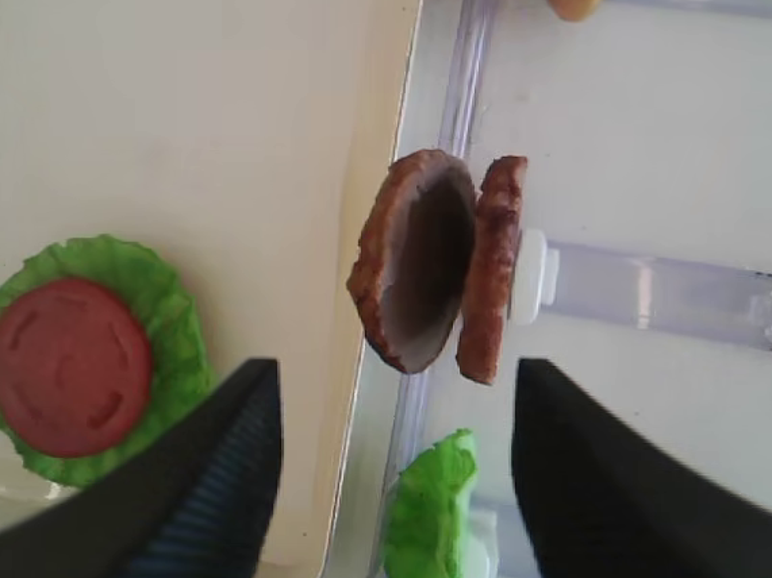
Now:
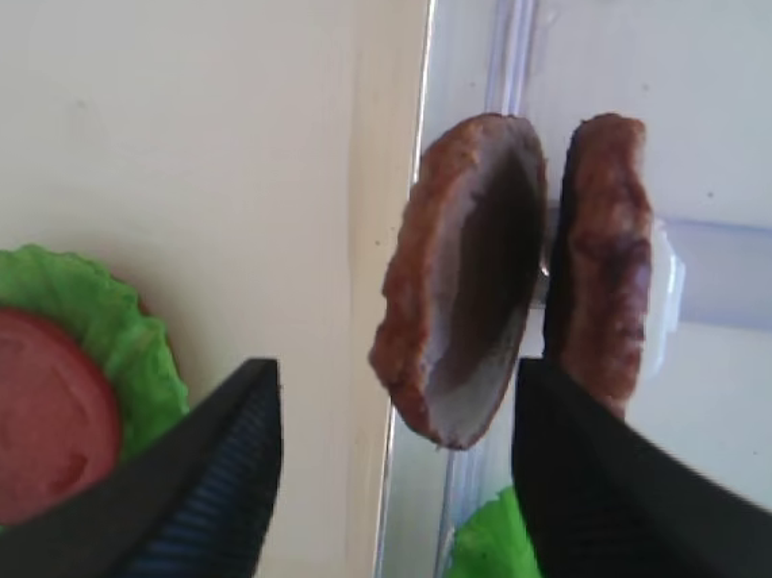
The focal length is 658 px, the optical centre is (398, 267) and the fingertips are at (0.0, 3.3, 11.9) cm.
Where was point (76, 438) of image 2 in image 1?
[116, 380]
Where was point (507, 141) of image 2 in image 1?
[445, 165]
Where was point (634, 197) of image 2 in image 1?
[512, 191]
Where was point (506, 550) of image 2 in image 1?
[437, 486]
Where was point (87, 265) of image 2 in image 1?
[145, 251]
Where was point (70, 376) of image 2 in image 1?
[121, 330]
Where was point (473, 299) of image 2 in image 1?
[416, 261]
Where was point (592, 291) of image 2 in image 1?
[483, 238]
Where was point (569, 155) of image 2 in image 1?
[485, 181]
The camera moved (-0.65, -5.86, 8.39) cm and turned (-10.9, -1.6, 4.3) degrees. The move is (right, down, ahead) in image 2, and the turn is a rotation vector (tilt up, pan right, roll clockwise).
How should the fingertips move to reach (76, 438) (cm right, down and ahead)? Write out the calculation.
Match in image 1: (116, 380)
Lens distortion: small
With the camera's turn undone = (116, 380) rotated by (10.9, 1.6, -4.3) degrees = (146, 273)
Parallax in y = 273 - 438 = -165 px
Pixels from centre = 273 - 267 = 6 px
Depth = (focal length · move down - pixels from centre · move ahead) / parallax = (658 · (-5.86) - 6 · 8.39) / (-165) = (-3855.88 - 50.34) / (-165) = -3906.22 / (-165) = 23.7 cm
Right of the camera = (x - centre x) · depth / focal length = (76 - 398) · 23.7 / 658 = -11.6 cm
Down from the camera = (y - centre y) · depth / focal length = (438 - 267) · 23.7 / 658 = 6.2 cm
Offset = (right, down, depth) - fingertips = (-11.6, 6.2, 23.7) - (0.0, 3.3, 11.9) = (-11.6, 2.9, 11.8) cm
Would the fingertips close on that exact spot? no
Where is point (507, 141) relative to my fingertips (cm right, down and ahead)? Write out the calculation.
Match in image 1: (445, 165)
Lens distortion: small
With the camera's turn undone = (445, 165) rotated by (10.9, 1.6, -4.3) degrees = (453, 27)
Parallax in y = 27 - 141 = -114 px
Pixels from centre = 27 - 267 = -240 px
Depth = (focal length · move down - pixels from centre · move ahead) / parallax = (658 · (-5.86) - (-240) · 8.39) / (-114) = (-3855.88 - (-2013.6)) / (-114) = -1842.28 / (-114) = 16.2 cm
Right of the camera = (x - centre x) · depth / focal length = (507 - 398) · 16.2 / 658 = 2.7 cm
Down from the camera = (y - centre y) · depth / focal length = (141 - 267) · 16.2 / 658 = -3.1 cm
Offset = (right, down, depth) - fingertips = (2.7, -3.1, 16.2) - (0.0, 3.3, 11.9) = (2.7, -6.4, 4.3) cm
Would the fingertips close on that exact spot? no
